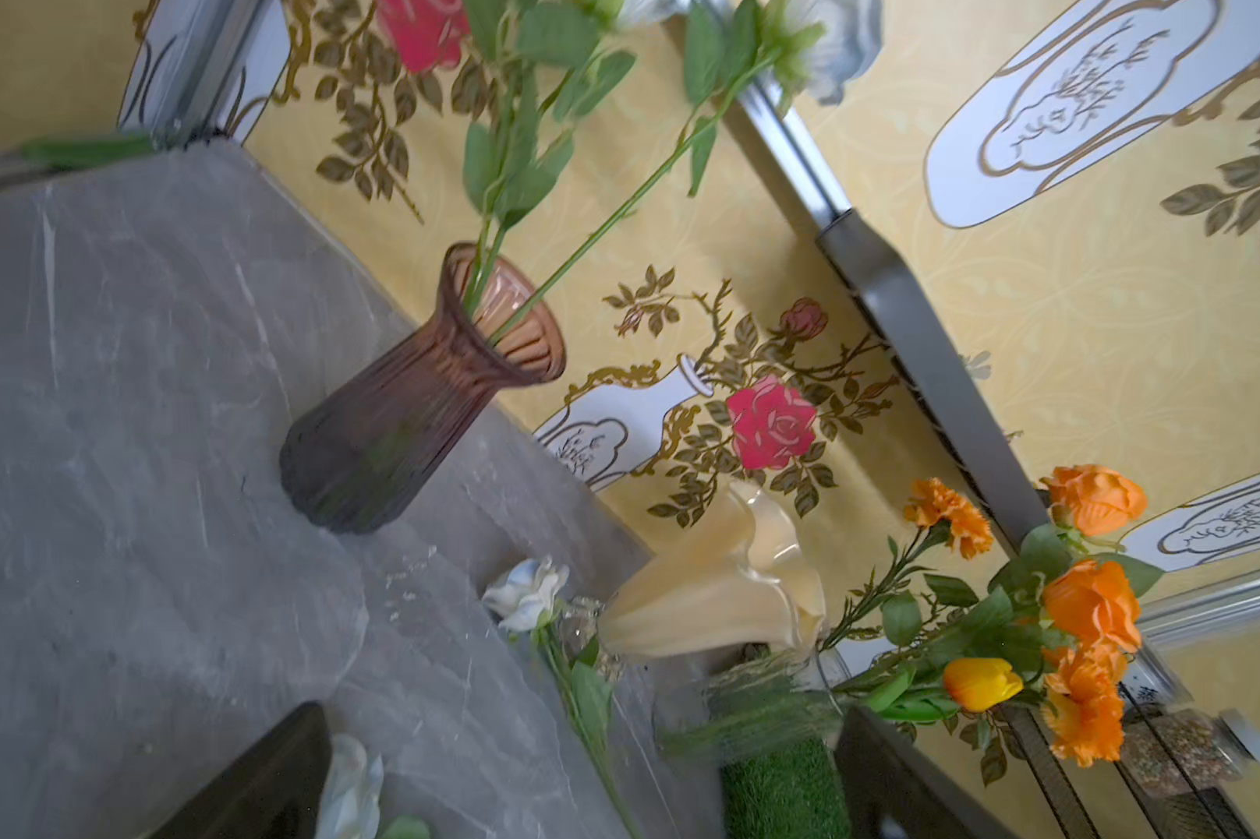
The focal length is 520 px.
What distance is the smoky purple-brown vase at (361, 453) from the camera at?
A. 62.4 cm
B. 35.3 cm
B
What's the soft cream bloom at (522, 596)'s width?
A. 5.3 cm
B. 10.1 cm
A
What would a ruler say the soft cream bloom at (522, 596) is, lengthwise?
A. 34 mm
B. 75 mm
B
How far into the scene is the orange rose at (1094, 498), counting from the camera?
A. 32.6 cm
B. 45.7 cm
B
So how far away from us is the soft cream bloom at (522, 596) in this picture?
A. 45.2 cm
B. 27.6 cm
A
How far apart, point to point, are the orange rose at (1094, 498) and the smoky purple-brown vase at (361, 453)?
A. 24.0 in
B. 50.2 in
A
